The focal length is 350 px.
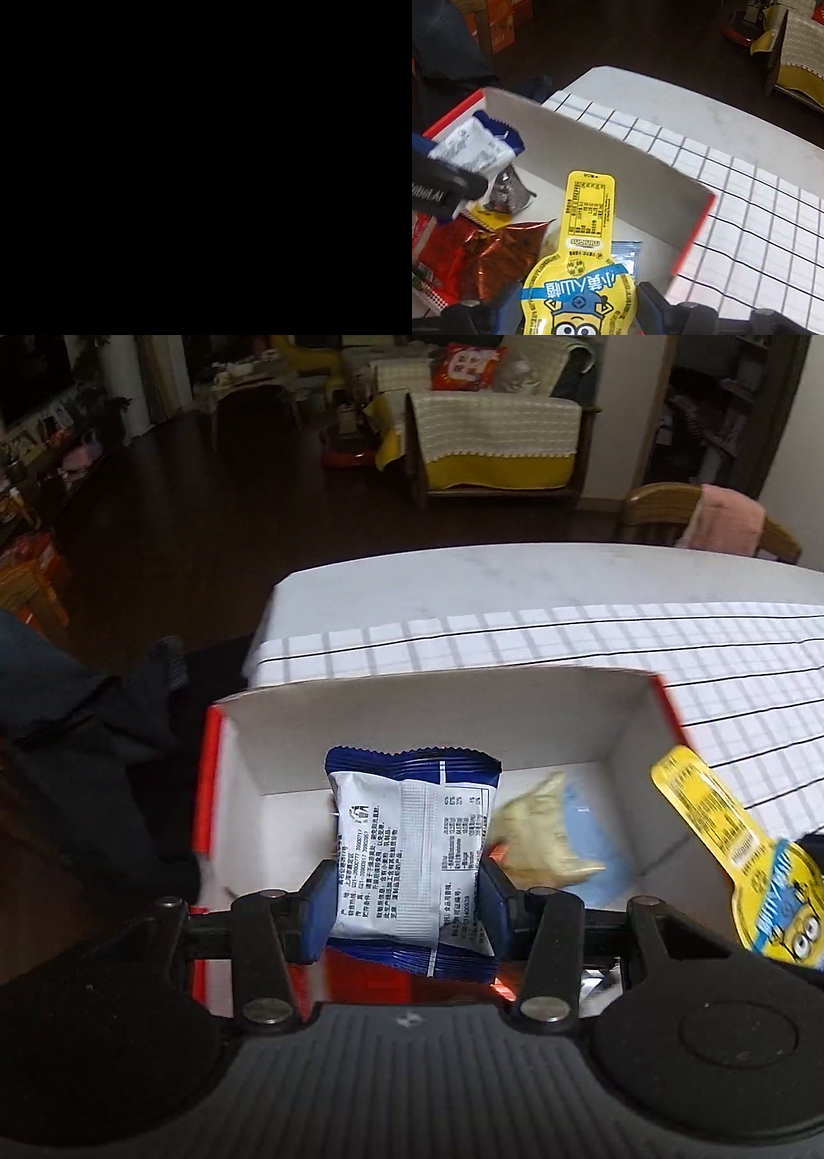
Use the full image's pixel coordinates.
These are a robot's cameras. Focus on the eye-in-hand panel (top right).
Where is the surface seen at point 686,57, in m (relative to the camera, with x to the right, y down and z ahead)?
(0.437, -0.694, 2.097)

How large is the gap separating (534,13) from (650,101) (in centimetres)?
221.2

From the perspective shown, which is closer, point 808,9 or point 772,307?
point 772,307

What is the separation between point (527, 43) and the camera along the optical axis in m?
2.046

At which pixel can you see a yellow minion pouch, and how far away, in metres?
(579,311), 0.128 metres

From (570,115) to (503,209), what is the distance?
20.4 cm

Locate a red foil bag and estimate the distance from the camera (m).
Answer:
[481, 259], 0.269 m

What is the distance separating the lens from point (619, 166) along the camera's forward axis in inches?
13.25

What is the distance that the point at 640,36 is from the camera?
7.301ft

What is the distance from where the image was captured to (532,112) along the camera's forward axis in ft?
1.150

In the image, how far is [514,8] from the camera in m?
2.082

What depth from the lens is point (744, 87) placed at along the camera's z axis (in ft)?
6.340

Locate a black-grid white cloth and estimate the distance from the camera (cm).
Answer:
(822, 255), 38.8 cm

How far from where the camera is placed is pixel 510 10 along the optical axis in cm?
188.2

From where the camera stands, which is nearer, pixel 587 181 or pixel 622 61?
pixel 587 181

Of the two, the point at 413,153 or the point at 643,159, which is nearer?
the point at 413,153

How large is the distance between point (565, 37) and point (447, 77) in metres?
1.546

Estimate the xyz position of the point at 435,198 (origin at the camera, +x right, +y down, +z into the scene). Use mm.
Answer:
(-88, 13, 151)

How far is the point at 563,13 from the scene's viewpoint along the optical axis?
2.389 metres

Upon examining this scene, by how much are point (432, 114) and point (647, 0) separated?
2.463 meters
